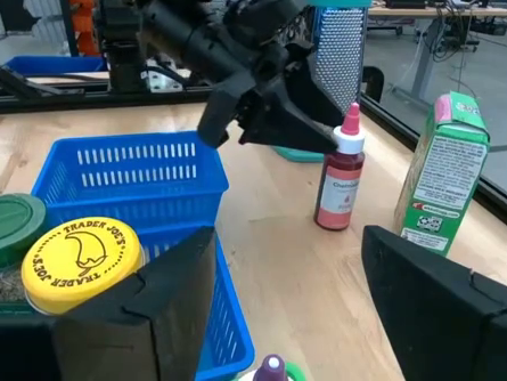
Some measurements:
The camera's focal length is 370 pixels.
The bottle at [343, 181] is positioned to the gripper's right.
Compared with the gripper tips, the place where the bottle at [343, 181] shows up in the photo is higher.
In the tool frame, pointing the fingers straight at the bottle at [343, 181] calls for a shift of 6.7 cm right and 5.7 cm down.
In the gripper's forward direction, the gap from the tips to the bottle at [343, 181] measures 20.2 cm.
